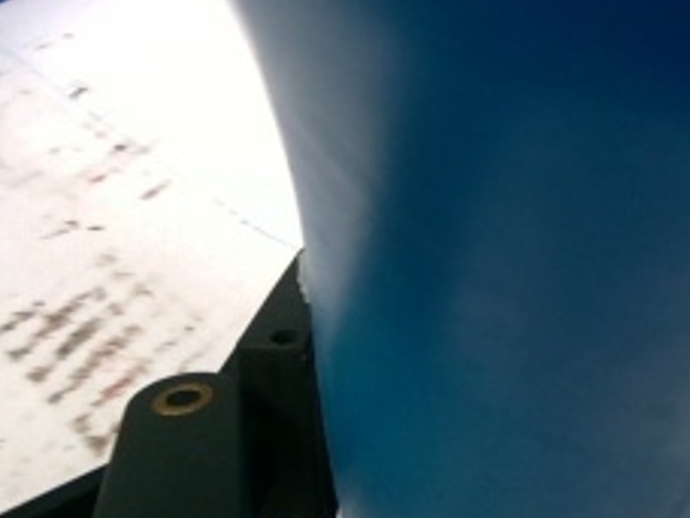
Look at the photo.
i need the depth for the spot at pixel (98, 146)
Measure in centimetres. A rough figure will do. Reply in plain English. Looking through the camera, the spot at pixel (98, 146) is about 27 centimetres away.
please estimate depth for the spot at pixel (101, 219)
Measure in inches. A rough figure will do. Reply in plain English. The distance from the camera to the spot at pixel (101, 219) is 10 inches.
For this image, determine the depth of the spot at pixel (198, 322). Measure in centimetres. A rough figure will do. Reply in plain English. From the lens, the spot at pixel (198, 322) is about 21 centimetres away.
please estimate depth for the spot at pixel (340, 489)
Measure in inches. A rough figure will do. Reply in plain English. The range from the camera to the spot at pixel (340, 489) is 3 inches.
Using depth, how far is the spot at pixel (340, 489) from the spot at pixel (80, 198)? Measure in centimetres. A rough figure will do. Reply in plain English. In the real scene, the spot at pixel (340, 489) and the spot at pixel (80, 198) are separated by 20 centimetres, point to point.
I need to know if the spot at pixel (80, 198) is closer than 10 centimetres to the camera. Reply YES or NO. NO
